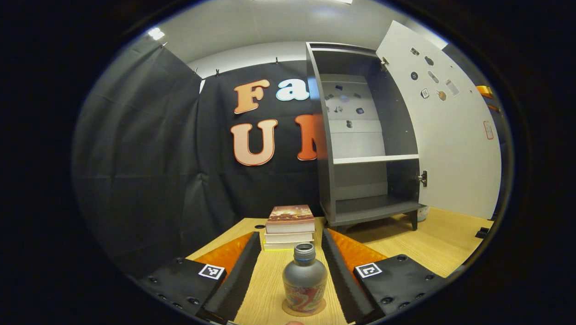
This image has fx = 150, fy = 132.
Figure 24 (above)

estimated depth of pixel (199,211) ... 74.8 centimetres
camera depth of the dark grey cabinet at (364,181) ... 62.1 centimetres
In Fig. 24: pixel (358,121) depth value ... 65.8 centimetres
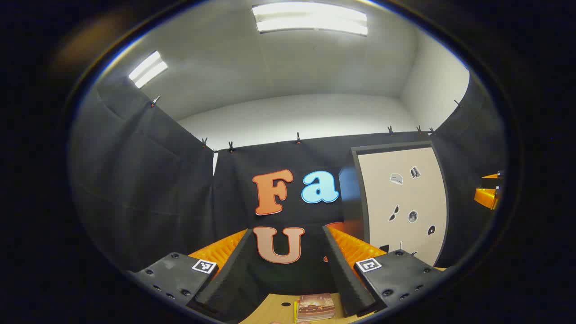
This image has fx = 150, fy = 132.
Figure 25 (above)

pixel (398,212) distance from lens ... 30.0 centimetres
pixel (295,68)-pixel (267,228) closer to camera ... pixel (267,228)
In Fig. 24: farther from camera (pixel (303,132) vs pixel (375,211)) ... pixel (303,132)
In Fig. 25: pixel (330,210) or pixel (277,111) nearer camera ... pixel (330,210)
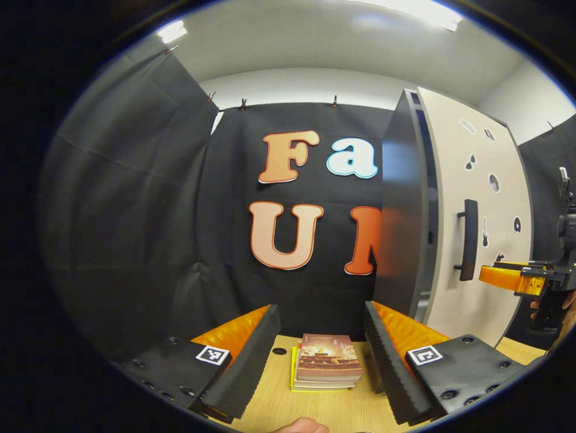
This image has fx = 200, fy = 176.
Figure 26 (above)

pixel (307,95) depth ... 109.7 centimetres
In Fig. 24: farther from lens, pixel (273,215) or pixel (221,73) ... pixel (221,73)
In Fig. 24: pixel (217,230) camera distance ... 82.8 centimetres
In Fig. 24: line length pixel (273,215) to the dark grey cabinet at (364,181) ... 44.2 centimetres
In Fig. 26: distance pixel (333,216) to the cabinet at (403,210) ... 33.9 centimetres
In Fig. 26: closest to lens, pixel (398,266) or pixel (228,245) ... pixel (398,266)
